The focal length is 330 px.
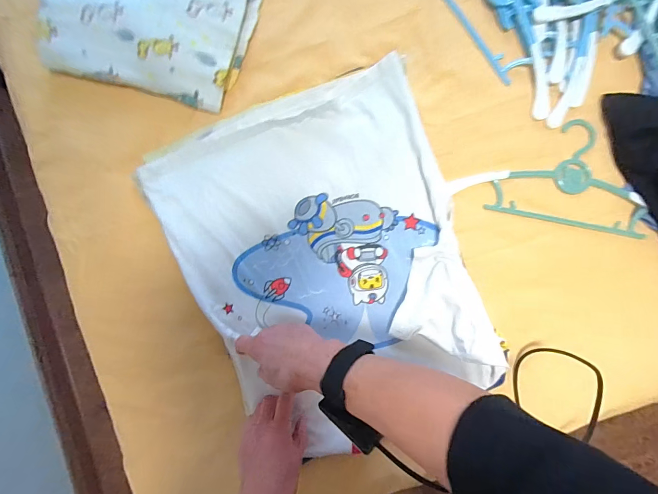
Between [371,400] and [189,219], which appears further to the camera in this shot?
[189,219]

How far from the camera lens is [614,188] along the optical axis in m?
0.499

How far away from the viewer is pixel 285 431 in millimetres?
407

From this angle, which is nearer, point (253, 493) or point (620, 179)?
point (253, 493)

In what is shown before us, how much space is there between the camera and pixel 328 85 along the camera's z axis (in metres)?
0.496

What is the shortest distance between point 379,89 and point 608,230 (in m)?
0.409

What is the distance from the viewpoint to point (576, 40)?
1.637ft

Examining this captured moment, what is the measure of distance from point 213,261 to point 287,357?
0.202m

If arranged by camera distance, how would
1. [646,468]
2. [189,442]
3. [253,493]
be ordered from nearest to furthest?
1. [253,493]
2. [189,442]
3. [646,468]

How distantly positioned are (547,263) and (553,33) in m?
0.347

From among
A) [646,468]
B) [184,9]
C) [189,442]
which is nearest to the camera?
[184,9]

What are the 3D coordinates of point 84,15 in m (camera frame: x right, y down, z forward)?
(-0.360, -0.341, 0.482)

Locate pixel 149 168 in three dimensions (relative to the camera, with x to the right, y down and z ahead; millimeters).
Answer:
(-268, -117, 487)

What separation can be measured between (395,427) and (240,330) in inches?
10.78

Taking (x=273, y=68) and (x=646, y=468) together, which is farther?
(x=646, y=468)

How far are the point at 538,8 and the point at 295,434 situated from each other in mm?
698

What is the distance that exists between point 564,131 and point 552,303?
266 millimetres

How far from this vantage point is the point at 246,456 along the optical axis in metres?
0.401

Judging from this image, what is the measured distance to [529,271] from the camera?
513mm

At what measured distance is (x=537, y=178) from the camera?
50.6 centimetres

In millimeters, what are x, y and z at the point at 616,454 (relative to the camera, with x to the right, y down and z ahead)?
(793, 572, 903)

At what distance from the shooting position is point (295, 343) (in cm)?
36.8

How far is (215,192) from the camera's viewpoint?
0.492 metres
